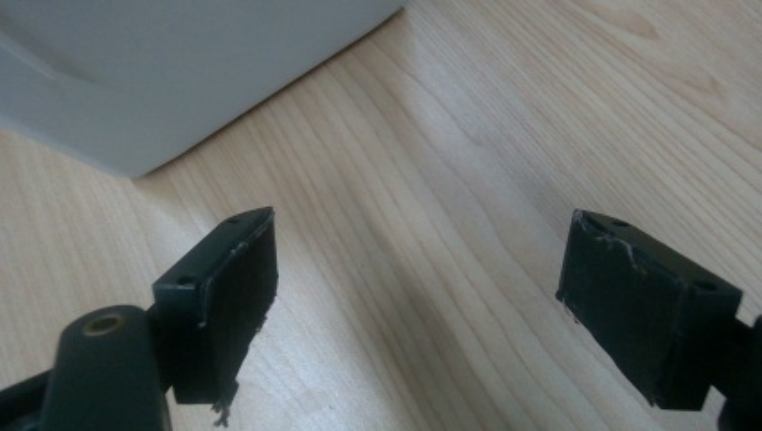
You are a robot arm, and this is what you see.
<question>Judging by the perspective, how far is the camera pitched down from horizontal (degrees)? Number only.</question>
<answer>73</answer>
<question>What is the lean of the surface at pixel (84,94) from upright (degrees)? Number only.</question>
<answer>2</answer>
